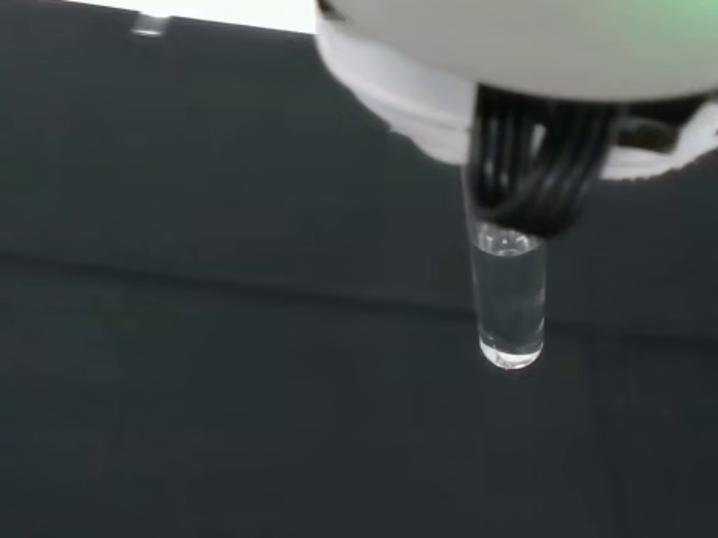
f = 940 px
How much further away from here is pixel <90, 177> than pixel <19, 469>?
Behind pixel <19, 469>, at a greater camera distance, sits pixel <90, 177>, by 186 mm.
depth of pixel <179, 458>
The distance between the lens and pixel <179, 458> is 501 mm.
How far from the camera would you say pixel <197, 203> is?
Pixel <197, 203> sits 663 mm from the camera.
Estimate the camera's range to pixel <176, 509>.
From where the picture was taken, pixel <176, 509> is about 477 mm away.
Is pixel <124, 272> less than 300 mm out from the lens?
No.
